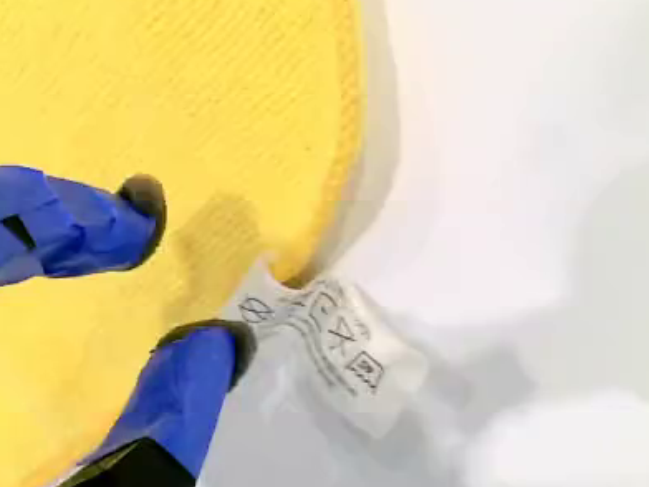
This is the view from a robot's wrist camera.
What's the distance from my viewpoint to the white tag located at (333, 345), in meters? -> It's about 0.17 m away.
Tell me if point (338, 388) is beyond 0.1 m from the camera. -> yes
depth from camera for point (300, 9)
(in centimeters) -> Looks like 16 cm.
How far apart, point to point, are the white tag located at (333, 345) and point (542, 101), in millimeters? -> roughly 67 mm
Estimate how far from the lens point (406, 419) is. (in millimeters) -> That's 169 mm.
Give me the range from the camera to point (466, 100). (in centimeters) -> The camera is 15 cm from point (466, 100).
